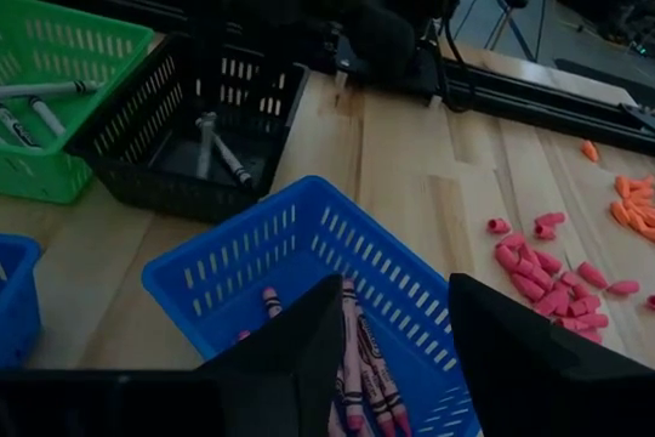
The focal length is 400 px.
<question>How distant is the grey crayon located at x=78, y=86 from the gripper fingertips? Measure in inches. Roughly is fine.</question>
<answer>About 13 in straight-line.</answer>
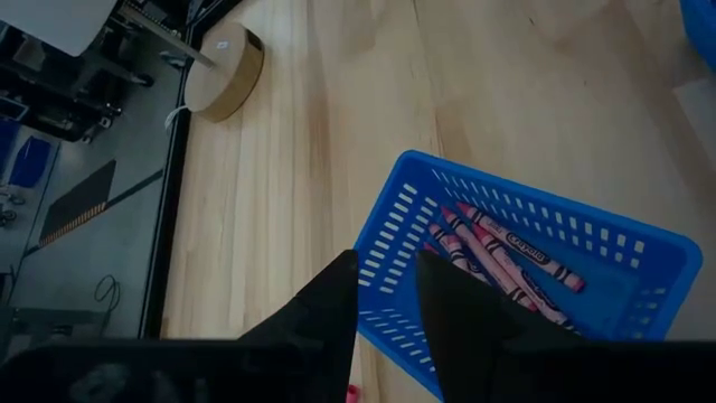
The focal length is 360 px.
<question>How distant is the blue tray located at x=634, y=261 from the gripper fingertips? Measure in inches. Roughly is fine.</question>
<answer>About 6 in straight-line.</answer>
